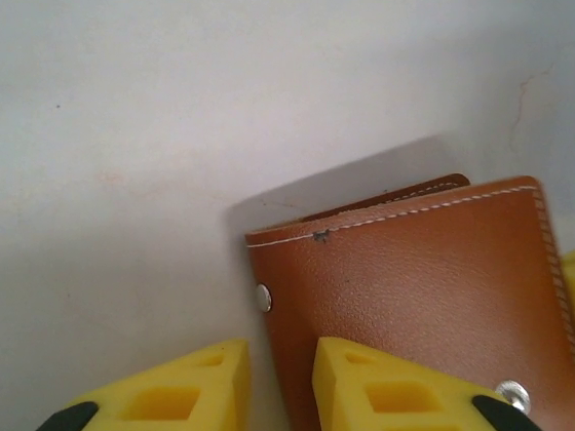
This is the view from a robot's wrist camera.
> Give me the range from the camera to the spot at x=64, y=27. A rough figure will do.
The photo places the spot at x=64, y=27 at a depth of 89 mm.
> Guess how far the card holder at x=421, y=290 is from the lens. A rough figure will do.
Looking through the camera, the card holder at x=421, y=290 is about 99 mm away.
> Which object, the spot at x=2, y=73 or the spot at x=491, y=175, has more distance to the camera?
Checking the spot at x=2, y=73 against the spot at x=491, y=175, the farther from the camera turns out to be the spot at x=491, y=175.
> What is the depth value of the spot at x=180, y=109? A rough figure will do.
From where the picture was taken, the spot at x=180, y=109 is about 99 mm away.
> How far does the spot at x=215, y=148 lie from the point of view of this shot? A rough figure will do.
The estimated depth of the spot at x=215, y=148 from the camera is 102 mm.
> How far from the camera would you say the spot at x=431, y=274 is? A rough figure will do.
The depth of the spot at x=431, y=274 is 100 mm.
